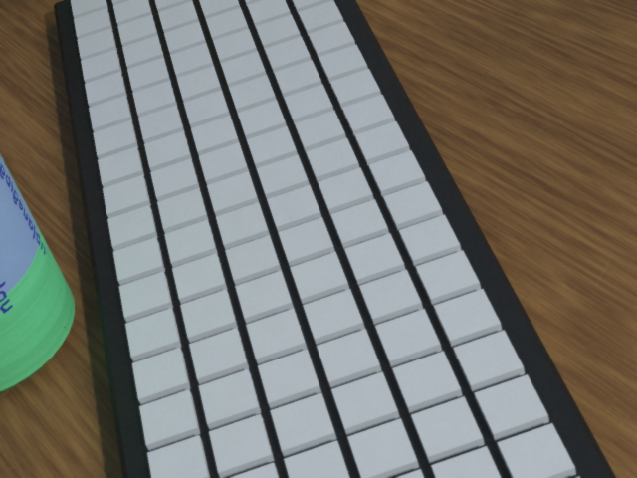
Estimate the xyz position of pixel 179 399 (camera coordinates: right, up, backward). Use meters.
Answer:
(-0.042, -0.049, -0.373)

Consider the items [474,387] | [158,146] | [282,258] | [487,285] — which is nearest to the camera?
[474,387]

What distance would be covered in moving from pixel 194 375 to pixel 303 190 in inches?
3.32

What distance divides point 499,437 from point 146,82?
24.0cm

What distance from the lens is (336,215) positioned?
41.9 cm

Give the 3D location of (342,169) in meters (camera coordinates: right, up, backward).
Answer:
(0.009, 0.025, -0.438)

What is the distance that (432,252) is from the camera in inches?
15.55

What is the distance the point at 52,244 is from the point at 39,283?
67 millimetres

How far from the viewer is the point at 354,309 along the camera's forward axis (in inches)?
15.13

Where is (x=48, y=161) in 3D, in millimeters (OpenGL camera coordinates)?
(-113, 32, -513)

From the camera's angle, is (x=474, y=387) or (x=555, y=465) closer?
(x=555, y=465)

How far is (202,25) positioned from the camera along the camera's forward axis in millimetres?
537

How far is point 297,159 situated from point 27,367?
0.394 ft

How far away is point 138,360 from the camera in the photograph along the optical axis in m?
0.393

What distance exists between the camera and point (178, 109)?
49.4 centimetres

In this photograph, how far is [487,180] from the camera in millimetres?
440

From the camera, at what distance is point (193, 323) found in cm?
39.6

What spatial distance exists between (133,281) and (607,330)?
0.157 meters

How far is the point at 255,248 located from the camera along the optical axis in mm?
416

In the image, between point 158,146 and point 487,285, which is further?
point 158,146

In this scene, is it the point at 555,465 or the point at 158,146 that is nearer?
the point at 555,465

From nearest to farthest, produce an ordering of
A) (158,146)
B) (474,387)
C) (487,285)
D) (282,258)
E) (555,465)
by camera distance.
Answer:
(555,465)
(474,387)
(487,285)
(282,258)
(158,146)
